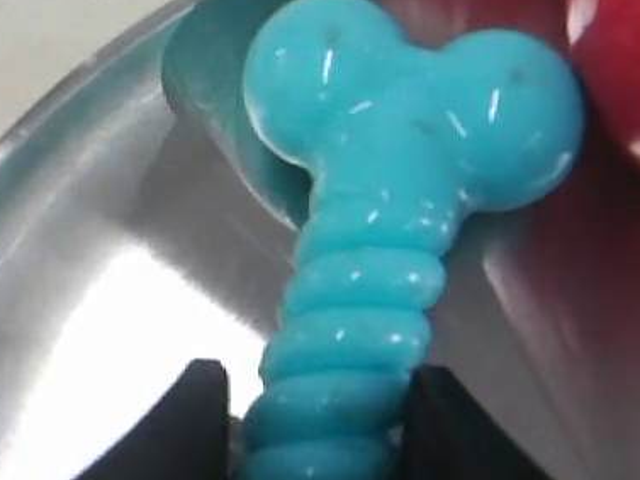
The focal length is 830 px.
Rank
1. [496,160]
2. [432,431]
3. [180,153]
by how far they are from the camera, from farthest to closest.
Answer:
1. [180,153]
2. [496,160]
3. [432,431]

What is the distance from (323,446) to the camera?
0.107 m

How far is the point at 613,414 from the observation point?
14.6cm

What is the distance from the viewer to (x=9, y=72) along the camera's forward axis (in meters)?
0.168

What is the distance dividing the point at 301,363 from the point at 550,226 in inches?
2.60

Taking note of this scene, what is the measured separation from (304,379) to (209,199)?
0.050 meters

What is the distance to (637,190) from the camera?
0.517 feet

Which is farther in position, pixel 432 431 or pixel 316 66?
pixel 316 66

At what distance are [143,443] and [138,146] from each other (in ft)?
0.246

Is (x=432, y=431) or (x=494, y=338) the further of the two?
(x=494, y=338)

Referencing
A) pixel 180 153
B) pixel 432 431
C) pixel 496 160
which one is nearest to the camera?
pixel 432 431

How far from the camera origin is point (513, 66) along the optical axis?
13.3 cm

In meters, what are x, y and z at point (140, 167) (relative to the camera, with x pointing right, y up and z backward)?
(-0.033, 0.013, -0.151)

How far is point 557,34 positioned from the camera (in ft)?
0.516

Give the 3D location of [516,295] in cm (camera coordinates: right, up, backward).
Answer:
(3.6, -1.0, -15.3)

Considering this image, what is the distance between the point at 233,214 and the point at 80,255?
0.091 ft

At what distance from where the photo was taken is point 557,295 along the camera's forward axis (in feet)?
0.501

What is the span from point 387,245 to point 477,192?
22mm

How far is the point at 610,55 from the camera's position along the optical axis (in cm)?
11.7

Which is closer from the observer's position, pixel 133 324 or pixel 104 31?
pixel 133 324

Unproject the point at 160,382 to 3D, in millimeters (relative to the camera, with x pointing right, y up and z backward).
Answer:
(-27, -24, -140)

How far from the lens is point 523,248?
0.156 metres
